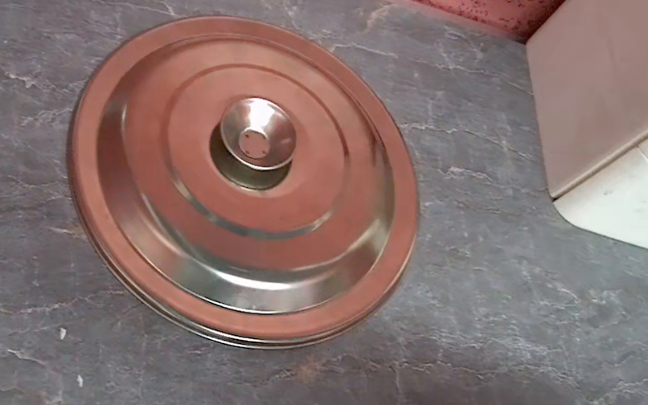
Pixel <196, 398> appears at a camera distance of 31.3 cm.
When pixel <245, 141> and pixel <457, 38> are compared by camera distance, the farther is pixel <457, 38>.
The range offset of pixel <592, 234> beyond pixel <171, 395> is 19.8 cm.
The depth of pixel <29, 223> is 31.6 cm.
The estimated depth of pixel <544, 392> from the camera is 41.6 cm.
